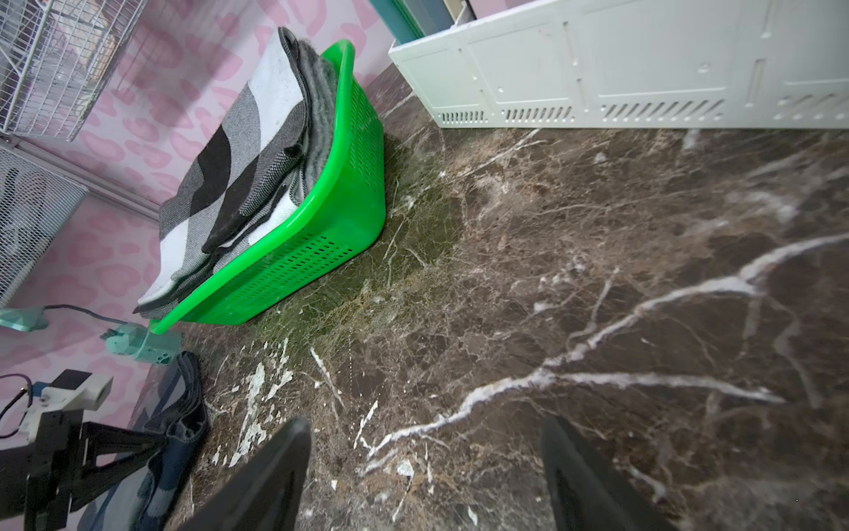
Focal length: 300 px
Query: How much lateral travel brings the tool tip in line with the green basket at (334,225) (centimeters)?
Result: left 8.1
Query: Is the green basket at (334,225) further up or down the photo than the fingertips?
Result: up
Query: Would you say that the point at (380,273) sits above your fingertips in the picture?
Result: yes
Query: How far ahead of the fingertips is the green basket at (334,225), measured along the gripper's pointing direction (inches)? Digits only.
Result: 7.7
